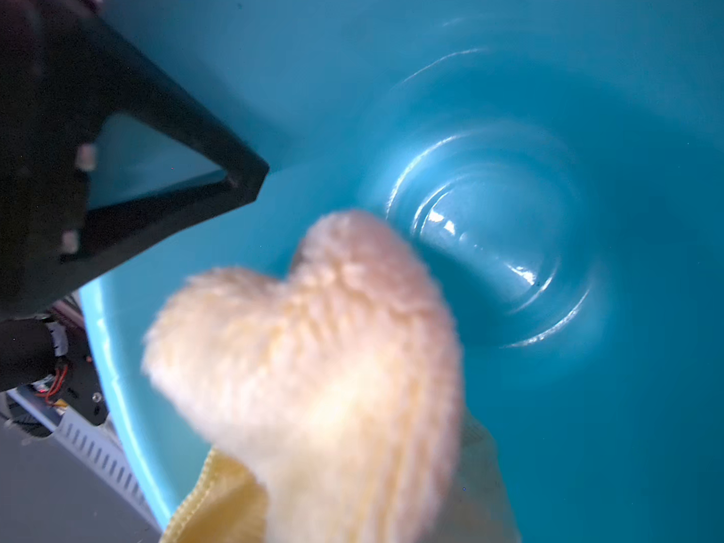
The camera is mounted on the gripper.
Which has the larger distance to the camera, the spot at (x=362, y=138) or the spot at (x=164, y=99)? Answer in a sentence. The spot at (x=362, y=138) is deeper.
